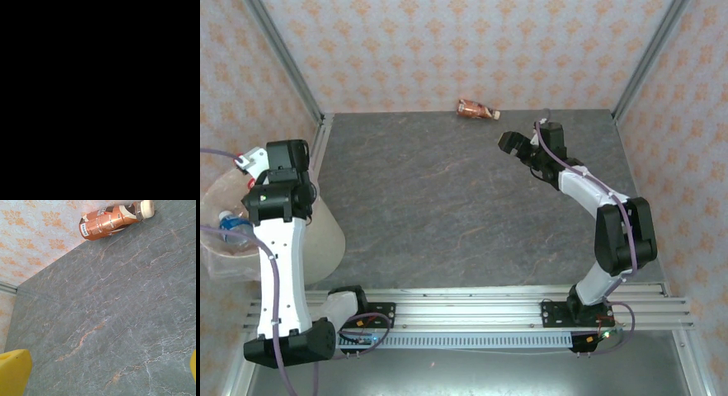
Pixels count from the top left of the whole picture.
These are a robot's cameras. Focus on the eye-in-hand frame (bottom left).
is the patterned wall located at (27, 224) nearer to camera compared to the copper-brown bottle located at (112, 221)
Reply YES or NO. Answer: NO
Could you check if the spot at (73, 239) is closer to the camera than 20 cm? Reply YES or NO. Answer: NO
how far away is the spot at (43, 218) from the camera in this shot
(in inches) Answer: In camera coordinates, the spot at (43, 218) has a depth of 15.8 in.
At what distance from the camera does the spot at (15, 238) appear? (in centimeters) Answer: From where the picture was taken, the spot at (15, 238) is about 47.7 cm away.
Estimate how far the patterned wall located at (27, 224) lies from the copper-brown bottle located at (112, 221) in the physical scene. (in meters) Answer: The direct distance between the copper-brown bottle located at (112, 221) and the patterned wall located at (27, 224) works out to 0.240 m.
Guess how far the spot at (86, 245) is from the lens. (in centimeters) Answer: The spot at (86, 245) sits 44.5 cm from the camera.
